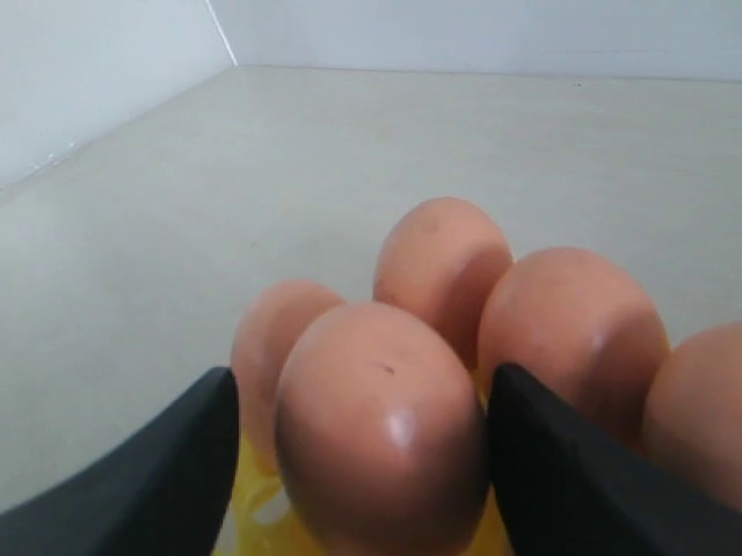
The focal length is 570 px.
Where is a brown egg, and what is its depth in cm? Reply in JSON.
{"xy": [379, 416], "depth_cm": 9.9}
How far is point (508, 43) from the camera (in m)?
0.428
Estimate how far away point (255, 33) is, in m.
0.694
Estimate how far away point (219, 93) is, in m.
0.691
